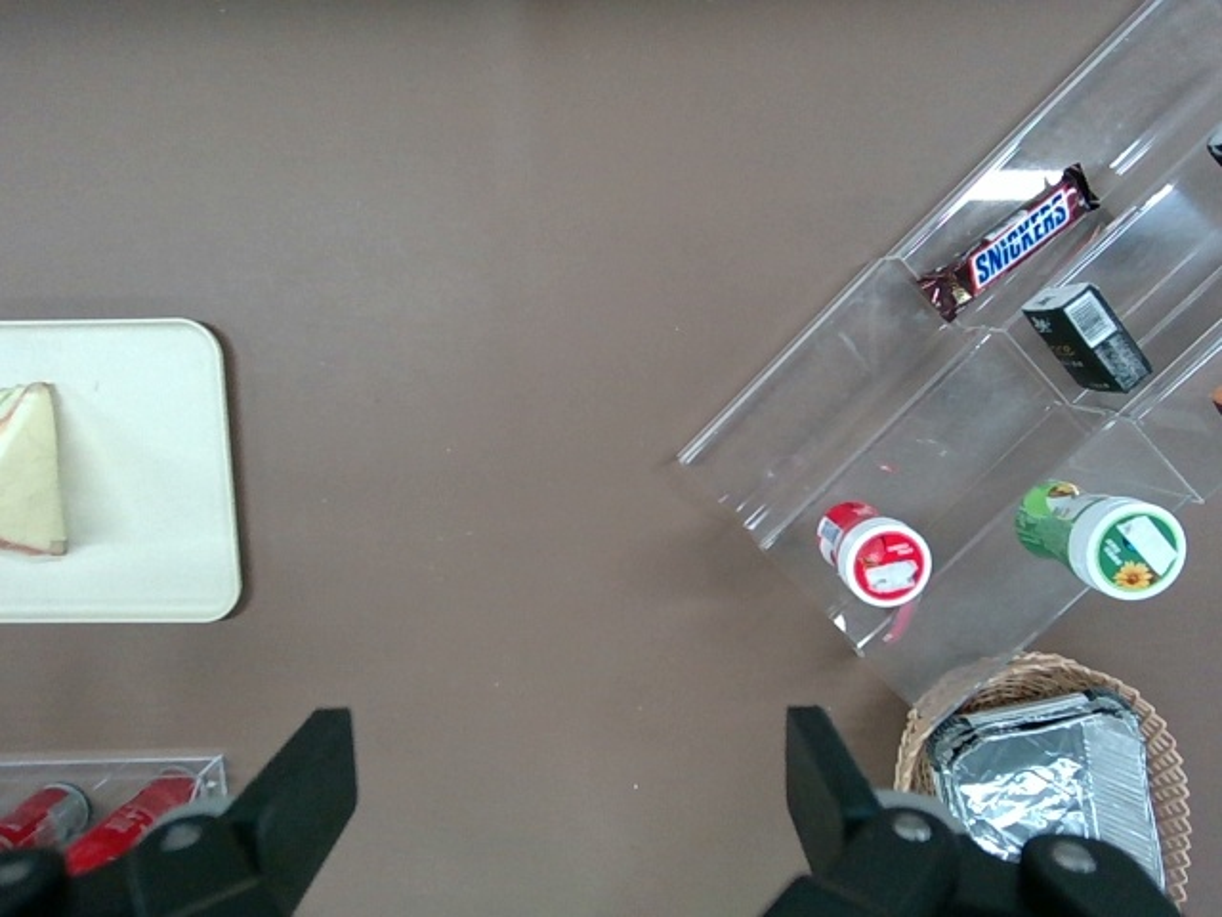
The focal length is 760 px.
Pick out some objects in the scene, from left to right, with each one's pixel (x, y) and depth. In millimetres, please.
1. white red bottle: [884, 562], 418 mm
2. chocolate bar: [1012, 253], 521 mm
3. small black box: [1075, 321], 460 mm

